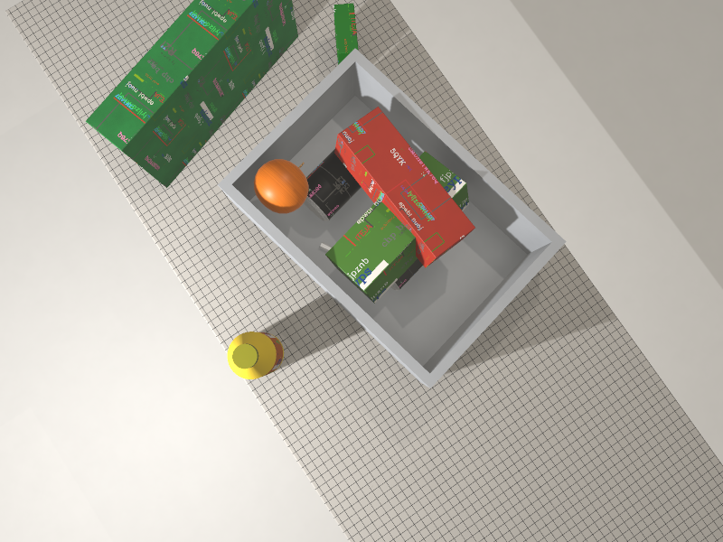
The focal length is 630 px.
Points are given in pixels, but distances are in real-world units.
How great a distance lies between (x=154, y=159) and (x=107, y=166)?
0.469 ft

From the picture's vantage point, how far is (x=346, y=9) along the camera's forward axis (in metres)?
0.877

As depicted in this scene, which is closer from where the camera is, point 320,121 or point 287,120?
point 287,120

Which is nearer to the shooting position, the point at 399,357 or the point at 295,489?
the point at 399,357

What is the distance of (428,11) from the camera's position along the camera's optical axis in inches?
75.41

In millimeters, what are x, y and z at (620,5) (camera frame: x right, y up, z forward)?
(798, 817, 1927)

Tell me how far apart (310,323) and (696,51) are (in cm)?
166.2

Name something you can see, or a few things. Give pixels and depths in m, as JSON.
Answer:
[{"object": "bottle", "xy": [255, 354], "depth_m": 0.756}, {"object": "box", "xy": [402, 184], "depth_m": 0.801}]

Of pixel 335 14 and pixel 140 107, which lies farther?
pixel 335 14

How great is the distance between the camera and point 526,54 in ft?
6.249

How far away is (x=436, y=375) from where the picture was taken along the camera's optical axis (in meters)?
0.792

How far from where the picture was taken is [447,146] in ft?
2.715

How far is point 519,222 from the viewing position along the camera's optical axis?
33.44 inches

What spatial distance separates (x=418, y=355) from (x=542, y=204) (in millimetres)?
1094

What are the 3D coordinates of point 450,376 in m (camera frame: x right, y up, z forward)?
(0.130, -0.153, 0.911)

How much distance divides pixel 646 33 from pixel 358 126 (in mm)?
1513

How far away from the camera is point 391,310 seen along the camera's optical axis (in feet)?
3.010

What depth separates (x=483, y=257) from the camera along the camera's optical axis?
92.8 cm
